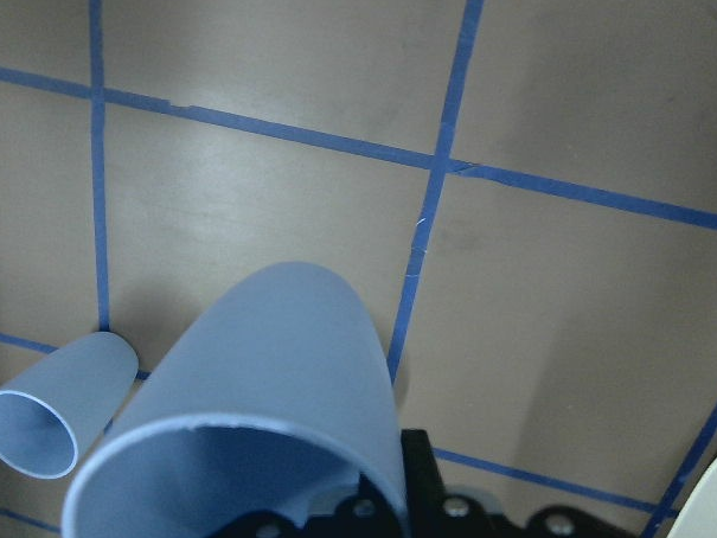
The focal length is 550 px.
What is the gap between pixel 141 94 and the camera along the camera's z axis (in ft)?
1.247

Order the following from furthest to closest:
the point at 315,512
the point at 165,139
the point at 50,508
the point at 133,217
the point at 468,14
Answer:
the point at 50,508 → the point at 133,217 → the point at 165,139 → the point at 468,14 → the point at 315,512

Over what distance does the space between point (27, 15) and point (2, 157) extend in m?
0.111

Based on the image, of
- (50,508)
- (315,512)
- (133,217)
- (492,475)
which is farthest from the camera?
(50,508)

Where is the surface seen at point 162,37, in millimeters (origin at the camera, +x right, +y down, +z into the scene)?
(-129, -153, 361)

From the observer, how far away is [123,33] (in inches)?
14.36

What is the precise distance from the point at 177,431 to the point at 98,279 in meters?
0.325

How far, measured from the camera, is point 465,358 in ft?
1.377

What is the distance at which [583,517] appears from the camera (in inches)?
4.22

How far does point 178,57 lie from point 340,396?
0.312m

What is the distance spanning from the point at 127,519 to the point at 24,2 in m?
0.373

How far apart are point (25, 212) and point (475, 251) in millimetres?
354

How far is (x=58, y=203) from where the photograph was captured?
1.405 ft

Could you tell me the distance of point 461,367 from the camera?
42.4 cm

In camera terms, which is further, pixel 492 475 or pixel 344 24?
pixel 492 475

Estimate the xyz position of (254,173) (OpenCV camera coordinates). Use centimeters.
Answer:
(-7.4, -6.8, 38.9)

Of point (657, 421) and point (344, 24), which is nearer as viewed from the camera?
point (344, 24)

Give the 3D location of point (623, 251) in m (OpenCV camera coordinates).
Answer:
(0.175, -0.011, 0.365)

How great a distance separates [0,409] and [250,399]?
1.245ft

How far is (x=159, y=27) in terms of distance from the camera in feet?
1.178

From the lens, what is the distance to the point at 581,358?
40.2cm

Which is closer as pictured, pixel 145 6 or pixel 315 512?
pixel 315 512

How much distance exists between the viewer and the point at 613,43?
31.7 centimetres
